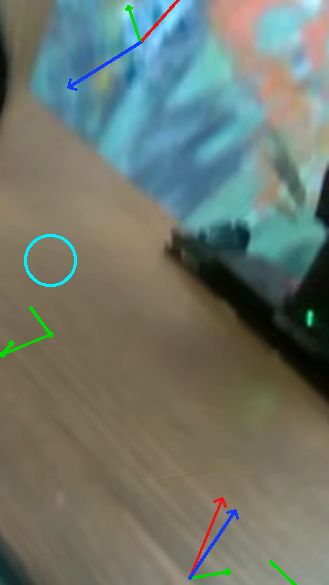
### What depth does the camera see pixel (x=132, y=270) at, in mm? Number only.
496

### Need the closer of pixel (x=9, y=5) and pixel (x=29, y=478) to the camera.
pixel (x=29, y=478)

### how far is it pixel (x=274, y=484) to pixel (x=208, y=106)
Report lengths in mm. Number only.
837

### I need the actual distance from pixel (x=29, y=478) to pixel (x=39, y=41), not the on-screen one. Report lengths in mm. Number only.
688

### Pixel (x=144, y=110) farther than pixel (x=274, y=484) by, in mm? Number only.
675

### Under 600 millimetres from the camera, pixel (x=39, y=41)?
no

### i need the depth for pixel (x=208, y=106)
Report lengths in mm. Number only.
1073

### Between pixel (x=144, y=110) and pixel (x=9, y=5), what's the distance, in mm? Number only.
262

